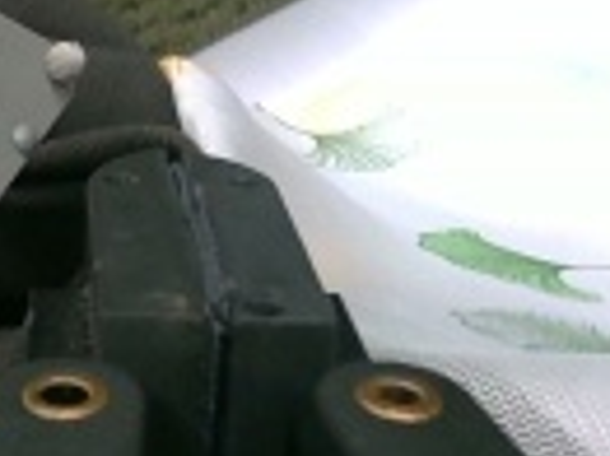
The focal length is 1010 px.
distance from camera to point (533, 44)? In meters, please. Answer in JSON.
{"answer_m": 0.385}
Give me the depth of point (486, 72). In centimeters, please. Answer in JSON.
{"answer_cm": 37.5}
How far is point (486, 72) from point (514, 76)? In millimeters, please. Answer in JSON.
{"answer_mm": 9}
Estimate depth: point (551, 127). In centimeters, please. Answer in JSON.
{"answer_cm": 35.7}
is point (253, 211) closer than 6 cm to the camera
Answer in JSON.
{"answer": false}
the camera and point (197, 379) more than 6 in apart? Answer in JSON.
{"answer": false}
